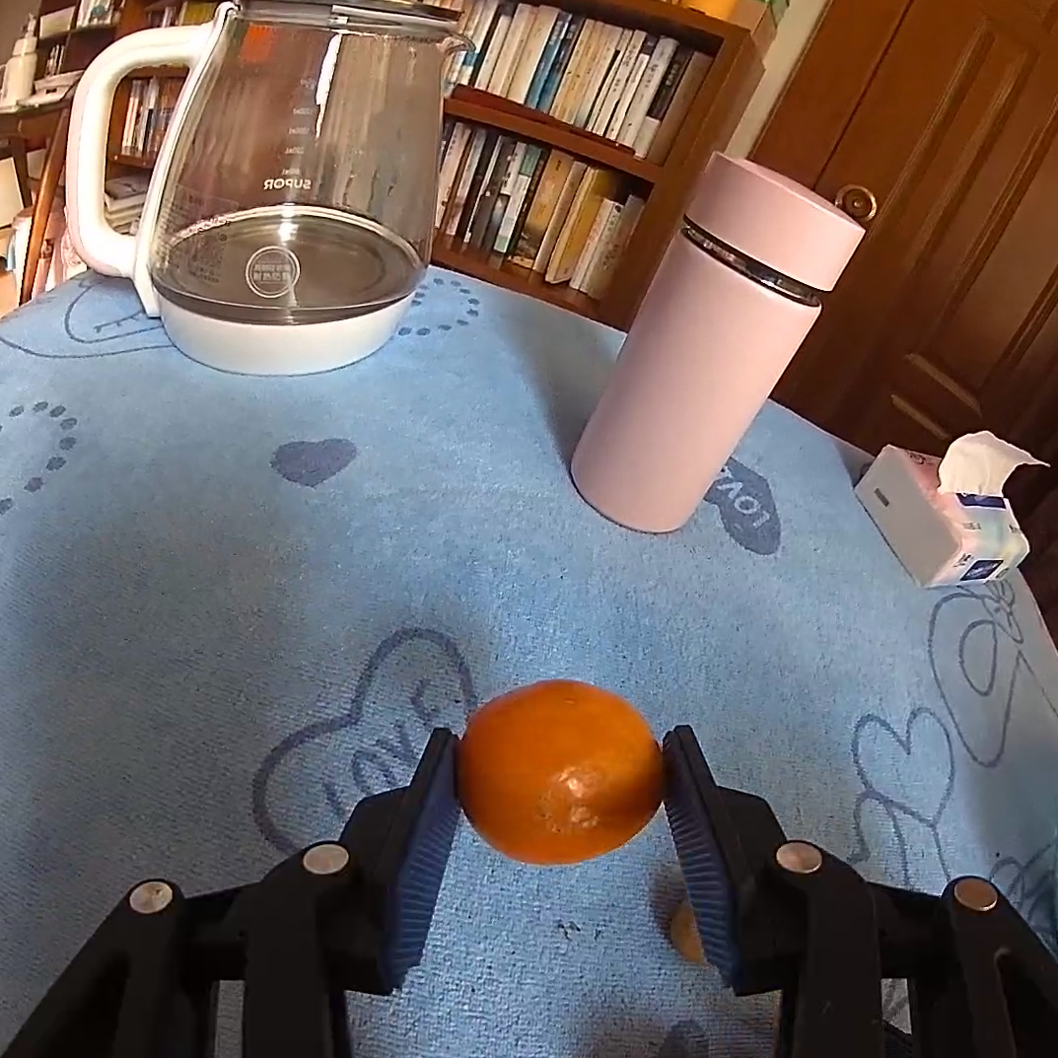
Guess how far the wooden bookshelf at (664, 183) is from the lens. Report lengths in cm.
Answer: 74.5cm.
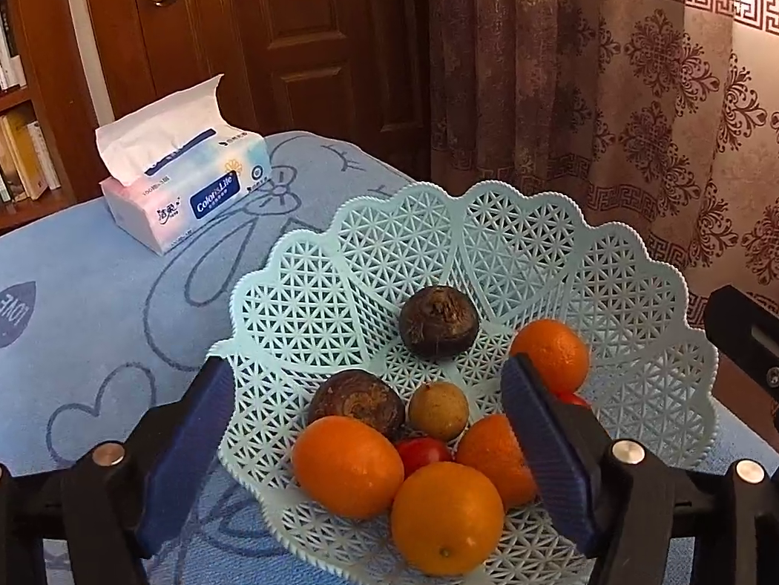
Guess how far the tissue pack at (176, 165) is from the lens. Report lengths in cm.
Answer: 33.6cm.
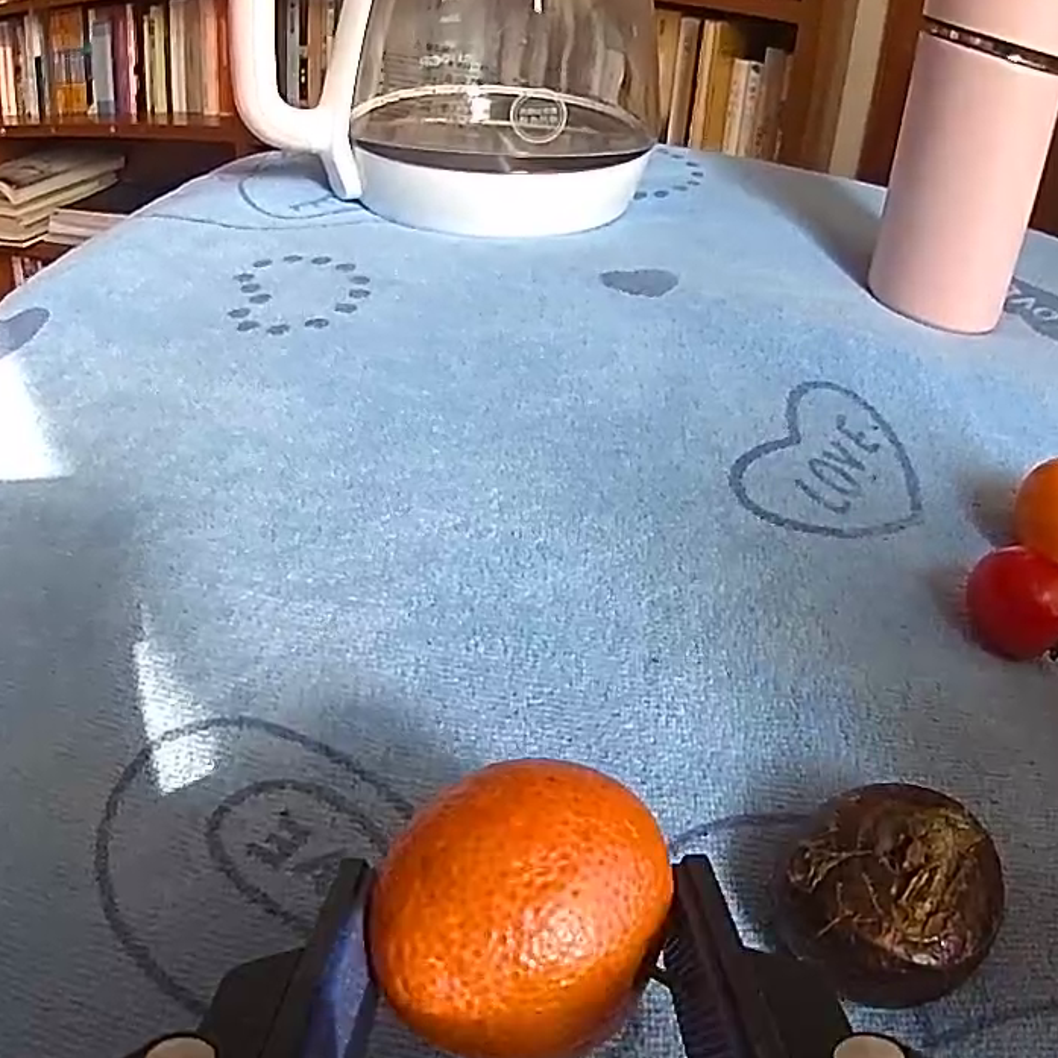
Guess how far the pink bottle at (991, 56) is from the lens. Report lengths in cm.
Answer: 27.7cm.
